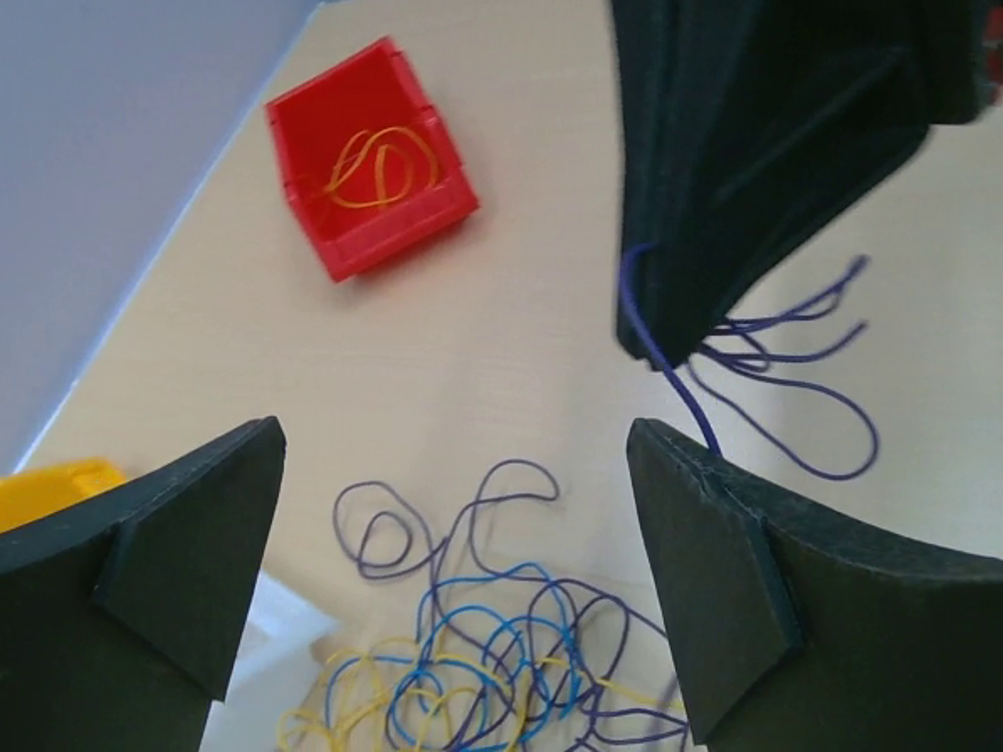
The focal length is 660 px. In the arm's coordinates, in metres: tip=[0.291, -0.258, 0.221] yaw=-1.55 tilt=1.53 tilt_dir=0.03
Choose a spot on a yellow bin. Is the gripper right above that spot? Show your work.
Yellow bin: at (14, 501)
Where the gripper would land: (629, 639)
Gap right in the picture ≈ -0.364 m
Gap up in the picture ≈ 0.100 m
Picture right, in the arm's axes = (cos(yaw), sin(yaw)) = (cos(-1.55), sin(-1.55)) = (0.021, -1.000)
Picture up, in the arm's axes = (-sin(yaw), cos(yaw)) = (1.000, 0.021)
Move = gap right * picture right + gap up * picture up = -0.364 * (0.021, -1.000) + 0.100 * (1.000, 0.021) = (0.092, 0.366) m
Target = tip + move = (0.291, -0.258) + (0.092, 0.366) = (0.383, 0.108) m
Length of the move = sqrt(0.092^2 + 0.366^2) = 0.377 m
Lined up (within 0.02 m)? 0.377 >= 0.02, so no
